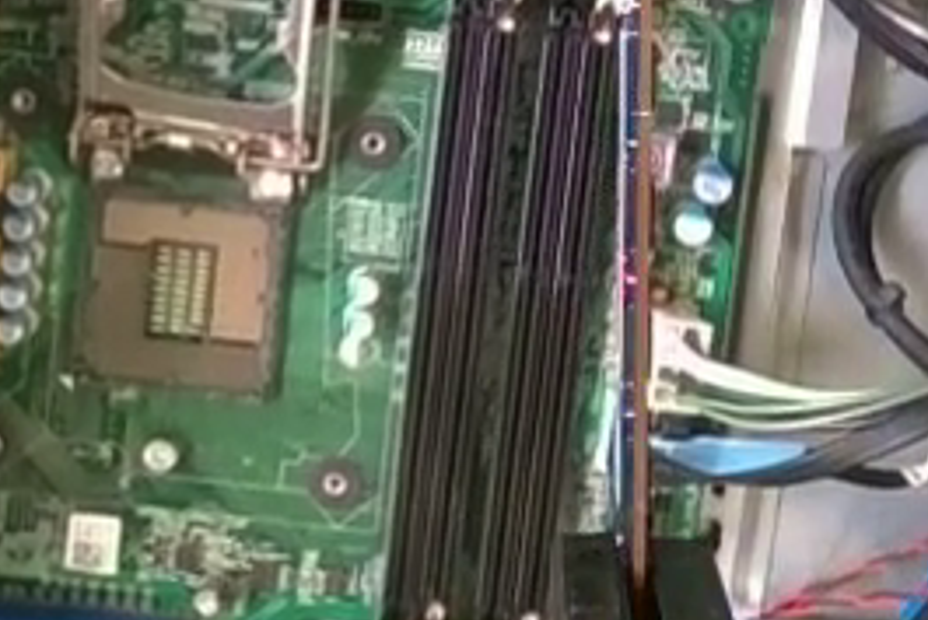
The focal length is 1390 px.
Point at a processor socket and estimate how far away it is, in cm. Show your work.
Location: (190, 295)
Edges: (88, 281), (283, 308)
Apparent span = sqrt((283 - 88)**2 + (308 - 281)**2) = 197 px
Physical span ~ 4.2 cm
Distance from the camera = focal length * physical span / apparent span = 1390 * 4.2 / 197 = 29.6 cm
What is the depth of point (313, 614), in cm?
30.5
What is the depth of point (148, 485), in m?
0.30
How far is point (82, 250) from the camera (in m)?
0.29
